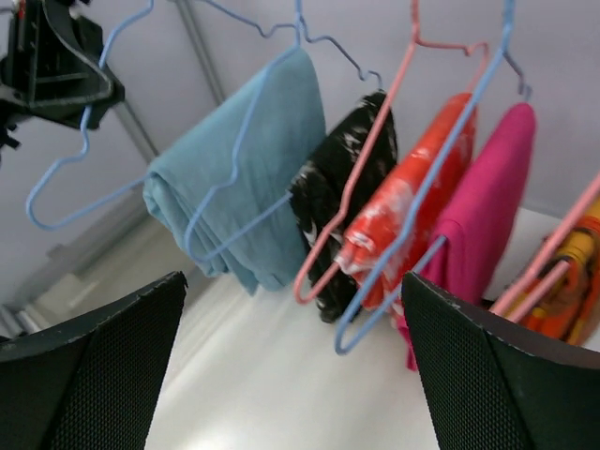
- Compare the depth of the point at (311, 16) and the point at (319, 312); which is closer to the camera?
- Out of the point at (311, 16) and the point at (319, 312), closest to the camera is the point at (319, 312).
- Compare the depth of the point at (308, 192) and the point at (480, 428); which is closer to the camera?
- Out of the point at (308, 192) and the point at (480, 428), closest to the camera is the point at (480, 428).
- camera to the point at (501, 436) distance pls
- The distance from the camera to the point at (501, 436) comes out to 7.6 cm.
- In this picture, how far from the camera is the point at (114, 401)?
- In camera coordinates, the point at (114, 401) has a depth of 9.2 cm.
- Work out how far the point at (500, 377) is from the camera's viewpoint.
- Measured from the camera, the point at (500, 377) is 7.7 cm away.
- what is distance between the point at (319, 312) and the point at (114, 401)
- Taking depth into account, the point at (319, 312) and the point at (114, 401) are 53.2 cm apart.
